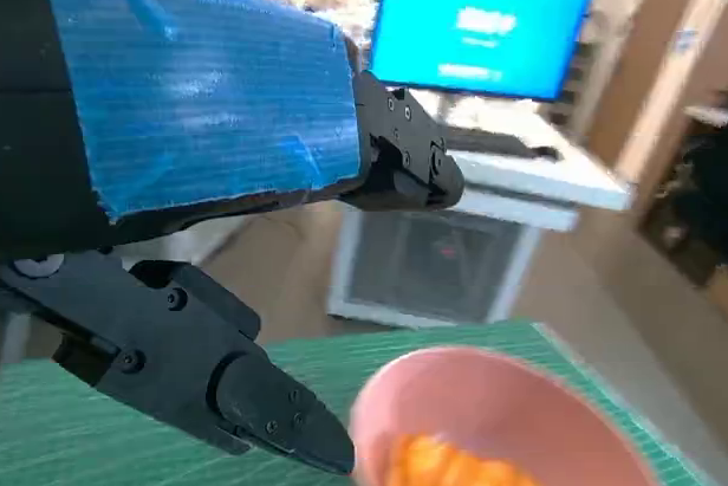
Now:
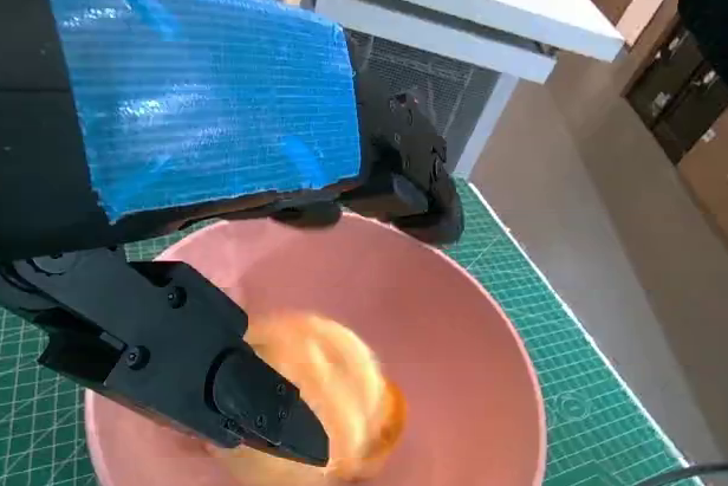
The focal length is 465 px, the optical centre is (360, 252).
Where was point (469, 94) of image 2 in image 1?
[500, 243]
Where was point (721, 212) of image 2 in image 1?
out of view
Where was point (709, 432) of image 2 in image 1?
out of view
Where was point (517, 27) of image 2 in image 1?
[536, 189]
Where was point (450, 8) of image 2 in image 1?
[479, 179]
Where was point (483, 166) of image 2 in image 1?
[519, 307]
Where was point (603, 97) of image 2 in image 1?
[616, 234]
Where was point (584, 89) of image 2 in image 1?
[597, 228]
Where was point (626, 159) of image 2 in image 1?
[652, 289]
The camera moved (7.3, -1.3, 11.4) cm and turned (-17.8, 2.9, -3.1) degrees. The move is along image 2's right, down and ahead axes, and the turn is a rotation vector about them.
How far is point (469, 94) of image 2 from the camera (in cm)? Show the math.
In image 1: (500, 243)
Lens distortion: small
Corrected for the turn = (500, 243) rotated by (17.8, -2.9, 3.1) degrees = (486, 102)
Shift in x = 486 − 469 = 17 px
Pixels from centre = 486 − 360 = 126 px
Depth = (focal length × move right − pixels from centre × move ahead) ÷ shift = (465 × 7.3 − 126 × 11.4) ÷ 17 = (3394.5 − 1436.4) ÷ 17 = 1958.1 ÷ 17 = 115.2 cm
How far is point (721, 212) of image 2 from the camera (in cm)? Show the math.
In image 1: out of view, so can't triangulate
Estimated depth ≈ 201.9 cm
